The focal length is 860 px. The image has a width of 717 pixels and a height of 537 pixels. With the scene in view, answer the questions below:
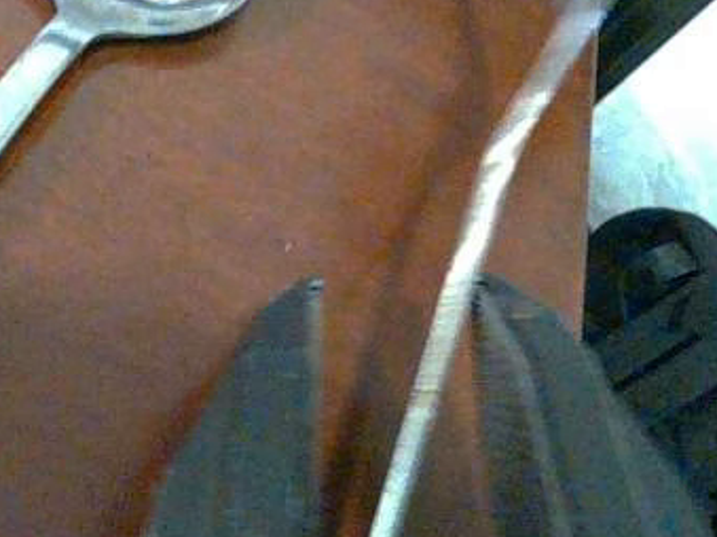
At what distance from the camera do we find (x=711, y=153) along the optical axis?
0.88m

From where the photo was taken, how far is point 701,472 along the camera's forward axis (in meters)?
0.84

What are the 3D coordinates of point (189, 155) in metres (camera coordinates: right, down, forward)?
(-0.025, -0.017, 0.123)

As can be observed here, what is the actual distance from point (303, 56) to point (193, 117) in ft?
0.09

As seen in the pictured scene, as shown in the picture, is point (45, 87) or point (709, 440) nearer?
point (45, 87)

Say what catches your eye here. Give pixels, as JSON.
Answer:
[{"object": "fork", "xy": [472, 229]}]

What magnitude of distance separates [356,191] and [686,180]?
2.778ft

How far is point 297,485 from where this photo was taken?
0.235ft

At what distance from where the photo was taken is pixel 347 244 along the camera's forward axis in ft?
0.42

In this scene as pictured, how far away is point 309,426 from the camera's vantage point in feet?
0.26

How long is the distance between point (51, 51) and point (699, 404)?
778mm

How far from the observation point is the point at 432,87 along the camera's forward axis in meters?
0.15

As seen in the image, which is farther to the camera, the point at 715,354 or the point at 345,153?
the point at 715,354

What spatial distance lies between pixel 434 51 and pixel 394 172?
34 millimetres

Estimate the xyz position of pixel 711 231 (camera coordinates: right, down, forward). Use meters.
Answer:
(0.318, -0.035, 0.791)

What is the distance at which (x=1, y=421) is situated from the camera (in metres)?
0.10

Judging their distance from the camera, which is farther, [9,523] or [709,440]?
[709,440]

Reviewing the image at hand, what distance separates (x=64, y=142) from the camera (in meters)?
0.11
